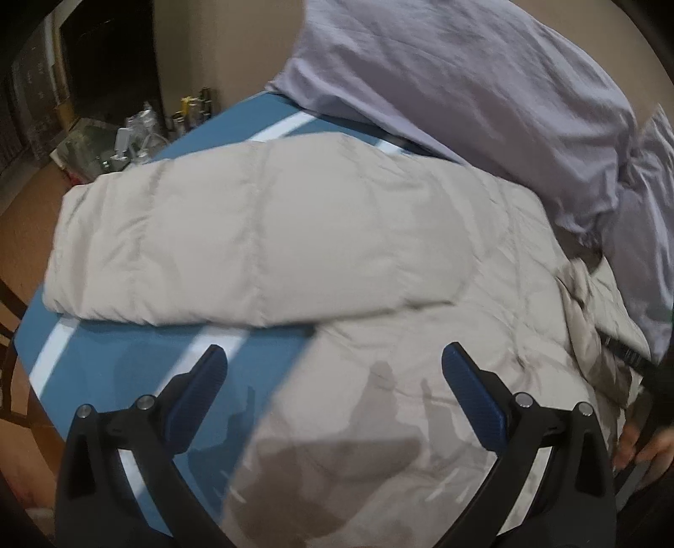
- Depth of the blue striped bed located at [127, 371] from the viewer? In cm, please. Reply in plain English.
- About 13.0 cm from the camera.
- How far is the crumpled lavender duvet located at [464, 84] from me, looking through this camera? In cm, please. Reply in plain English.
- Maybe 23.1 cm.
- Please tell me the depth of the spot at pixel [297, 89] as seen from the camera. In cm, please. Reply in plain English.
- Somewhere near 32.0 cm.
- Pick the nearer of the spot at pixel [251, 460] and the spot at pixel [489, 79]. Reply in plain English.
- Going with the spot at pixel [251, 460].
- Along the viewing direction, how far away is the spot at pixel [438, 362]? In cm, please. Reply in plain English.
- The camera is 14.8 cm from the spot at pixel [438, 362].
